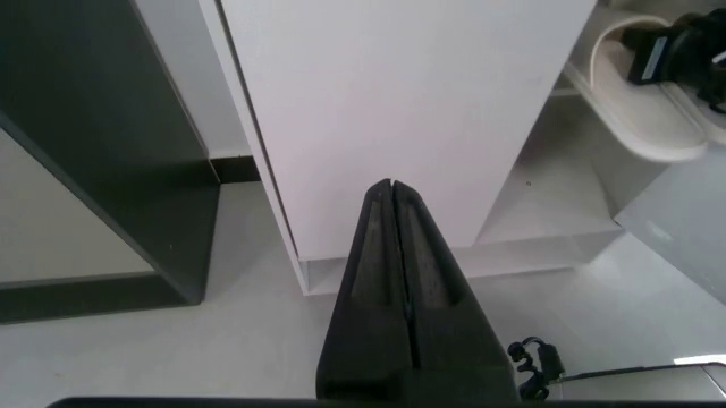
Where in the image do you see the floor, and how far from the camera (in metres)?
(170, 351), 0.630 metres

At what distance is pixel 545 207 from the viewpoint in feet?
2.039

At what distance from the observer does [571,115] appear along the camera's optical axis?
690 mm

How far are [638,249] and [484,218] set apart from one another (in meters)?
0.403

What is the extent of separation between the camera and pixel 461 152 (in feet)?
1.419

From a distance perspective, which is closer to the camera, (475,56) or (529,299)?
(475,56)

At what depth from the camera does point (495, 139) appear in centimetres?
42.1

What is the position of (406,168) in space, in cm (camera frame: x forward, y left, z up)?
(44.4, -5.2, 5.0)

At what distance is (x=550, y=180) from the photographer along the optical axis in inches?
25.45

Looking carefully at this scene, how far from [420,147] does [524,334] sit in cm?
42.5

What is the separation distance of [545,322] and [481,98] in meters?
0.471

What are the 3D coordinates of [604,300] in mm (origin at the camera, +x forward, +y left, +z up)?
(678, -442, -165)

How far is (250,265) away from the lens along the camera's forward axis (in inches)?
27.98

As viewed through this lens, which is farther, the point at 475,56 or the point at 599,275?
the point at 599,275

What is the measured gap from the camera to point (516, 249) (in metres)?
0.697

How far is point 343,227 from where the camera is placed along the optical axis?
537mm

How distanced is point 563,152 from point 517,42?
43.5 centimetres
